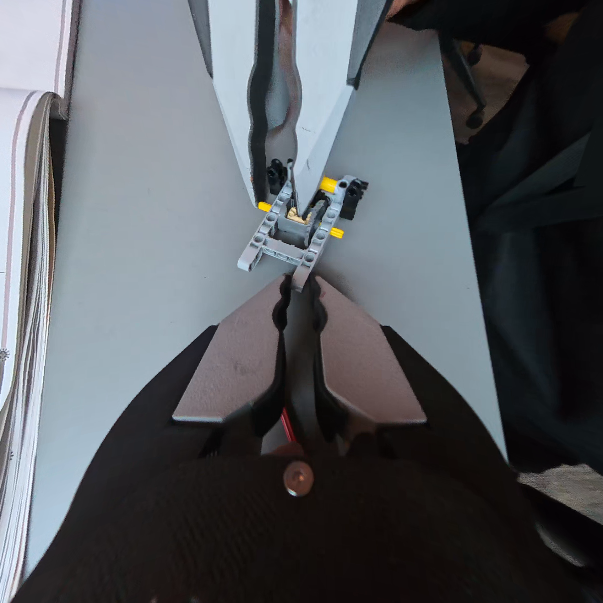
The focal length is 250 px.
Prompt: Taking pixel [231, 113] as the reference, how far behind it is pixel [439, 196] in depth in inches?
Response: 2.2

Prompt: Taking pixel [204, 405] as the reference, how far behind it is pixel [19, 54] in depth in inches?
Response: 3.8

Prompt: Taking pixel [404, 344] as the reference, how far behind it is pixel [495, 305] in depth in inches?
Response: 3.3

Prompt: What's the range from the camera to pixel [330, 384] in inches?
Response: 2.9

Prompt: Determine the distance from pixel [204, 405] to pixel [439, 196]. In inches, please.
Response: 8.0

